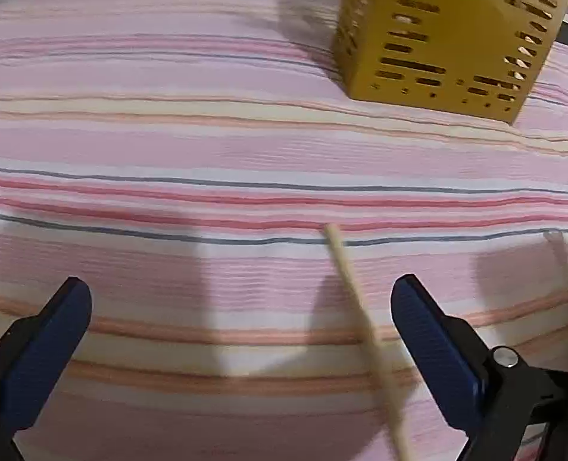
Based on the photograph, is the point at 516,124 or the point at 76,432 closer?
the point at 76,432

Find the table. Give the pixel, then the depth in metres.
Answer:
(180, 132), 0.187 metres

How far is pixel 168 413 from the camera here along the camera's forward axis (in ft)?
0.373

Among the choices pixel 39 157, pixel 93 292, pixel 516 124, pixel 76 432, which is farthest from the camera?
pixel 516 124

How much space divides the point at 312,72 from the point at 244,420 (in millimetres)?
218

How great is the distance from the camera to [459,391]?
2.86 inches

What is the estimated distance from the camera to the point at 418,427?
12.2 centimetres

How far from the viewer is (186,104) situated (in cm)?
20.0

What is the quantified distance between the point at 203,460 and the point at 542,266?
0.191 metres

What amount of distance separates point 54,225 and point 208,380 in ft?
0.318

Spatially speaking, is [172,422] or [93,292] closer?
[172,422]

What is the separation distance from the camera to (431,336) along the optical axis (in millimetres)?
91

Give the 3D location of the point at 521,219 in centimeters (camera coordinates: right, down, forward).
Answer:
(14.3, -0.1, 18.8)

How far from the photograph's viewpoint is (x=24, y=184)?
0.498 ft

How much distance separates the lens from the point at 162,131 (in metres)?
0.186

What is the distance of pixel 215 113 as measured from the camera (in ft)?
0.654

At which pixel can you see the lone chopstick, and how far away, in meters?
[371,353], 0.138 meters

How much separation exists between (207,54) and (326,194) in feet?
0.460

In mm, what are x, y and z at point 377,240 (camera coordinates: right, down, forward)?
(43, 5, 168)
